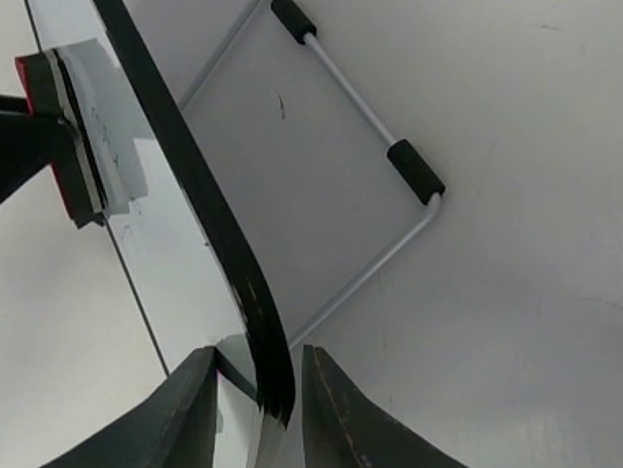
dist pixel (541, 220) to pixel (294, 284) (cm):
11.0
deeper object, pixel (541, 220) vs pixel (363, 53):
pixel (363, 53)
d(pixel (587, 81), pixel (317, 391)) (cm):
16.1
pixel (363, 53) distance from pixel (245, 304) (cm):
19.2
nearest to cam (pixel (245, 304)|pixel (56, 431)):
pixel (245, 304)
pixel (294, 284) depth estimate (cm):
28.8
